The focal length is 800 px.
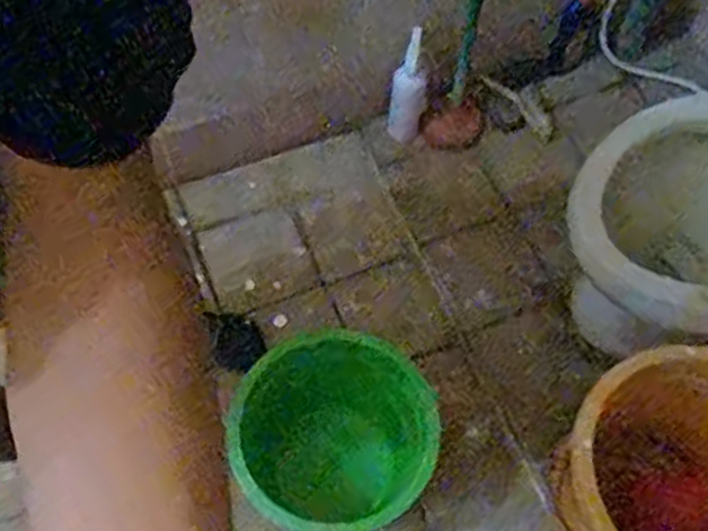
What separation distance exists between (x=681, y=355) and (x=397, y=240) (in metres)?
0.60

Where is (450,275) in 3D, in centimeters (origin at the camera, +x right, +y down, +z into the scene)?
(17.1, 1.8, 141.5)

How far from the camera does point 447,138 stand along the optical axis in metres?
1.46

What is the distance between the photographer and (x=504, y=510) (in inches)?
51.00

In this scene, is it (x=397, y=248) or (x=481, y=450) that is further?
(x=397, y=248)

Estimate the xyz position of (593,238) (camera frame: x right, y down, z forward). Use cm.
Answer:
(34.4, -3.9, 114.5)

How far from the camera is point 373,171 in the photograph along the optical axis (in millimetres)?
1544

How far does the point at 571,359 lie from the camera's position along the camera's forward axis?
1.24m

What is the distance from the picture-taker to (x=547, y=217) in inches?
49.31

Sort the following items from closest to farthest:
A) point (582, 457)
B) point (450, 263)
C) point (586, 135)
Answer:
point (582, 457) < point (586, 135) < point (450, 263)

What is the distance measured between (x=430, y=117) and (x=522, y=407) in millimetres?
556

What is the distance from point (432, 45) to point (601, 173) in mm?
444

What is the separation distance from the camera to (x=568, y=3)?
1.28m

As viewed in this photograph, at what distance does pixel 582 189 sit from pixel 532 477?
47.2 centimetres

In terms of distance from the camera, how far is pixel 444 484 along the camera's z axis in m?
1.33

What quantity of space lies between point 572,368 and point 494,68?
0.56m

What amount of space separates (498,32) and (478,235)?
36.5 cm

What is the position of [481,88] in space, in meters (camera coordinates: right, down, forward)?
(0.235, -0.325, 1.468)

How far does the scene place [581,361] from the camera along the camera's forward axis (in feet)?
4.04

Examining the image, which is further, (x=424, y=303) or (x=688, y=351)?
(x=424, y=303)

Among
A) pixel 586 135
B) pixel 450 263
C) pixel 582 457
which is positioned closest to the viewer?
pixel 582 457

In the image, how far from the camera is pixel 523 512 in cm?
128.3

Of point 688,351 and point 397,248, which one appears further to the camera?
point 397,248
